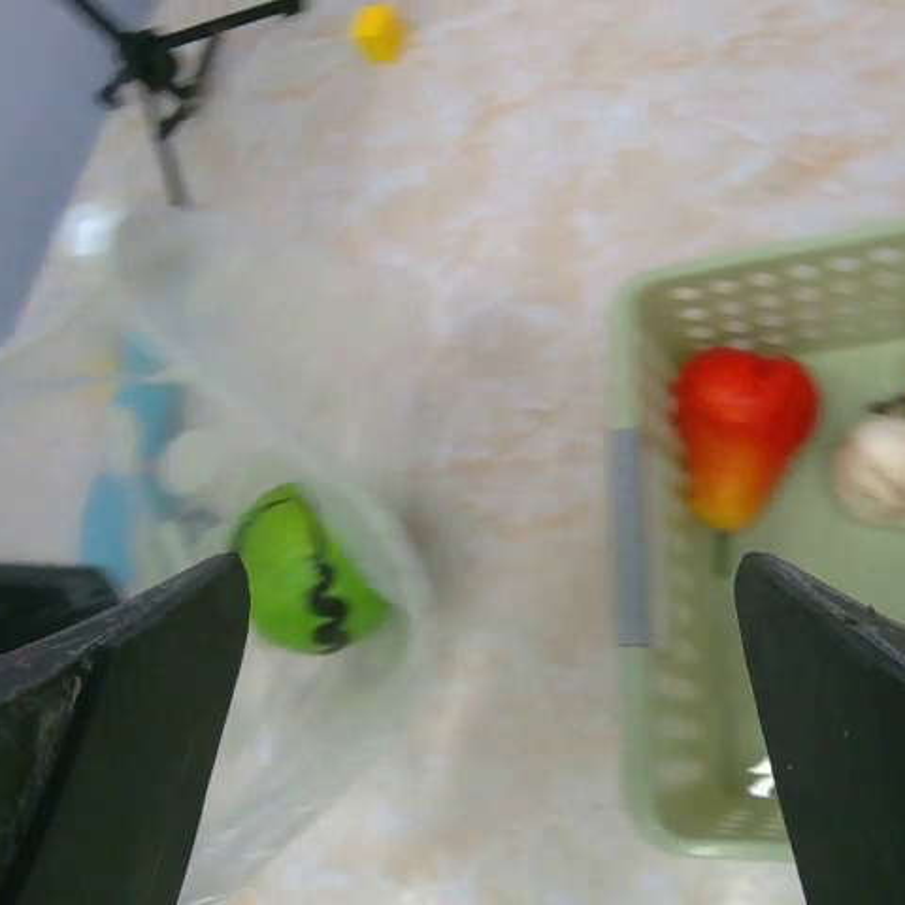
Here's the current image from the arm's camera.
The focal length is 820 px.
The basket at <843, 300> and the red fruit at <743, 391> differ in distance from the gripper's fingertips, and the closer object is the red fruit.
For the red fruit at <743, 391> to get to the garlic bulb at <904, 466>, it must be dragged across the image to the right.
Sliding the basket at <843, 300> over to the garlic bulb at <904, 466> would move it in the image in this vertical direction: down.
